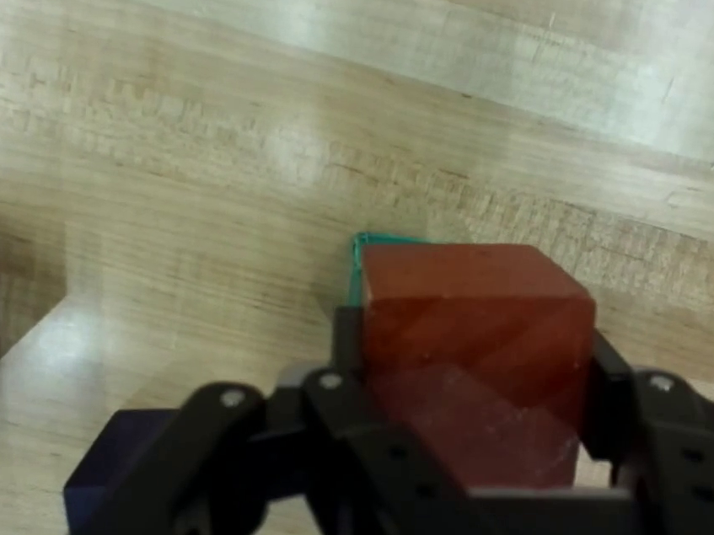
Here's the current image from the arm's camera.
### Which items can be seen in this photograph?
A red block, a black gripper, a dark purple object and a partly hidden teal object are in view.

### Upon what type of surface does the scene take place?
A light wooden surface

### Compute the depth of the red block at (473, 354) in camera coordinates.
about 13.6 cm

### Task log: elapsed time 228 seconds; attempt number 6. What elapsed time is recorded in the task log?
228 seconds

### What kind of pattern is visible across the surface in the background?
Streaked, light-brown grain

